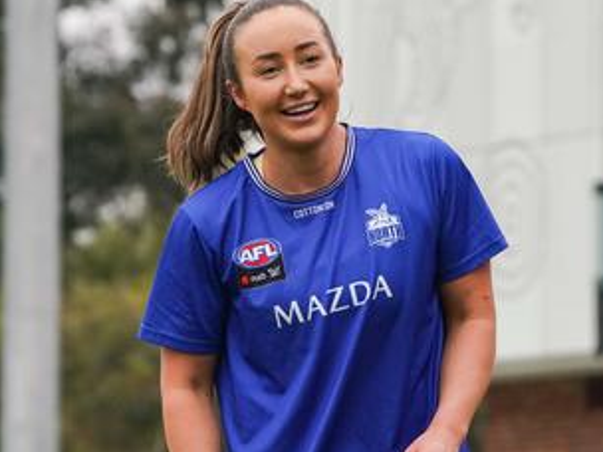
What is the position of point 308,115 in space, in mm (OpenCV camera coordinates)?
(12, -183, 7597)

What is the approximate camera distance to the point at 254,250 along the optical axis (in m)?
7.60

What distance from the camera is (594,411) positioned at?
42912 mm

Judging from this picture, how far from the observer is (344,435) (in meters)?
7.55

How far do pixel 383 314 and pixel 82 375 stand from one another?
147 ft

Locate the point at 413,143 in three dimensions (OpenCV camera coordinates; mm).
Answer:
(192, -141, 7803)

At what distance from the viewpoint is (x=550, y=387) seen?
43677 millimetres

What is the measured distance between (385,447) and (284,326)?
261 millimetres

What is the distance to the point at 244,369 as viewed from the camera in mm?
7653

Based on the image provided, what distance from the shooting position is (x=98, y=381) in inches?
2040

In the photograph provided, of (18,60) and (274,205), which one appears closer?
(274,205)

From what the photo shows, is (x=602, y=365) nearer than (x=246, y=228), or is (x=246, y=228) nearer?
(x=246, y=228)

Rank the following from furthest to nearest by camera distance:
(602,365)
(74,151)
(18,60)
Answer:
1. (74,151)
2. (602,365)
3. (18,60)

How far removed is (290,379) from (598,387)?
35.3 metres

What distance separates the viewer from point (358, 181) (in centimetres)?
769

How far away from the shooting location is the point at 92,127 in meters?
66.9

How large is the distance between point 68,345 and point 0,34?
17939 millimetres

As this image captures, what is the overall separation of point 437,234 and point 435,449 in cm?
46

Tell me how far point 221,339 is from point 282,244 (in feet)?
0.91

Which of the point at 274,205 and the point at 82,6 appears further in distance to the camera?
the point at 82,6

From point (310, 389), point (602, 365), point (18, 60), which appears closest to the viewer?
point (310, 389)

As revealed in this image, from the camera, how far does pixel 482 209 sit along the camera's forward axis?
25.4 feet

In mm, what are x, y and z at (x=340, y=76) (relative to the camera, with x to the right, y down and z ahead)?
(65, -252, 7662)
